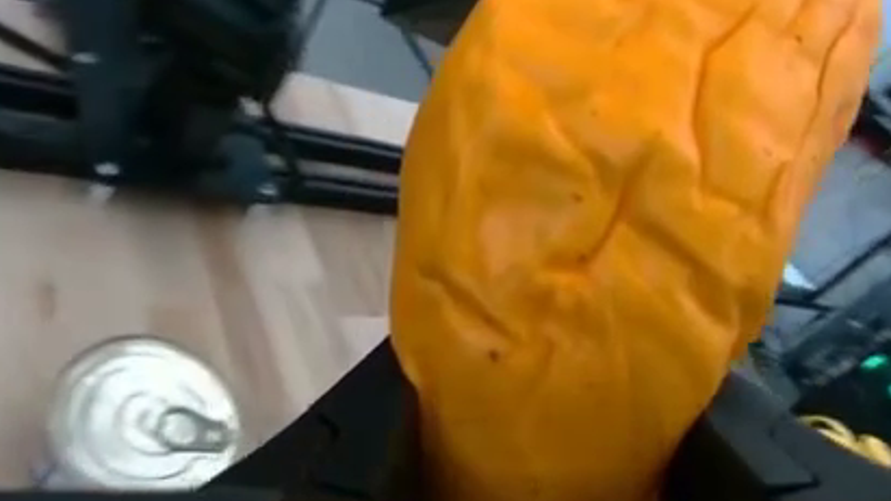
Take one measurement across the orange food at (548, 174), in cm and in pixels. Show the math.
True size ≈ 4.5 cm
Opposite edges: (417, 117), (780, 276)
Size in the image = √((780 - 417)² + (276 - 117)²) = 396 px
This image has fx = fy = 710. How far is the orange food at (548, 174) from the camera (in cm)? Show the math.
Depth = focal length · true size / size in the image = 710 · 4.5 / 396 = 8.1 cm
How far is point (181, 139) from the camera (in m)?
0.449
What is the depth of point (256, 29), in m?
0.393
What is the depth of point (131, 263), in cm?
41.5
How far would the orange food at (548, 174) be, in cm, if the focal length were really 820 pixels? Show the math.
Depth = focal length · true size / size in the image = 820 · 4.5 / 396 = 9.3 cm
